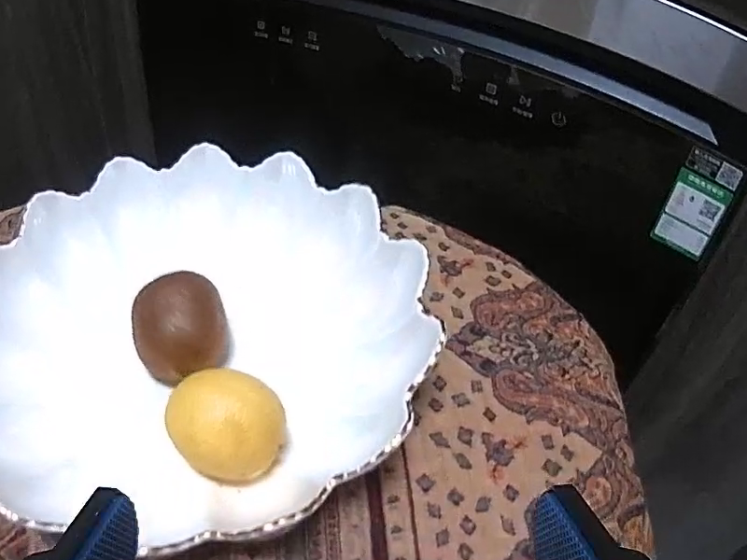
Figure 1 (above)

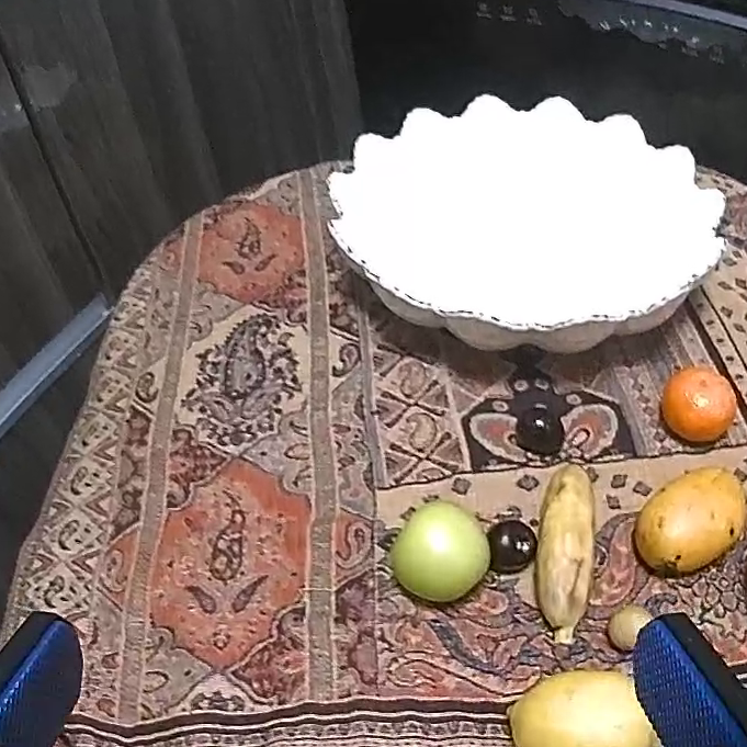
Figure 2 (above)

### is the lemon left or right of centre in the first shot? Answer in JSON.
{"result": "left"}

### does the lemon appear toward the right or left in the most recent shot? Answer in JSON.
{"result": "right"}

